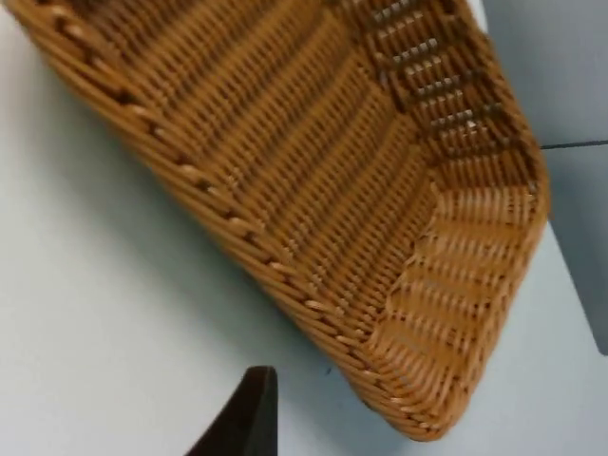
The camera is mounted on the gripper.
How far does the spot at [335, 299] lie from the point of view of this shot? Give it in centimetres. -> Looks like 32.7 centimetres.
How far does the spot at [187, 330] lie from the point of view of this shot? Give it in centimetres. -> Looks like 26.4 centimetres.
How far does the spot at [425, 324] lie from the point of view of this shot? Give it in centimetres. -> Looks like 34.0 centimetres.
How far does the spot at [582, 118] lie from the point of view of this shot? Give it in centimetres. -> Looks like 50.3 centimetres.
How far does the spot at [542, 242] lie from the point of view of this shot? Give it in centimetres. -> Looks like 52.0 centimetres.
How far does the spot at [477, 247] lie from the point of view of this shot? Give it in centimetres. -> Looks like 36.6 centimetres.
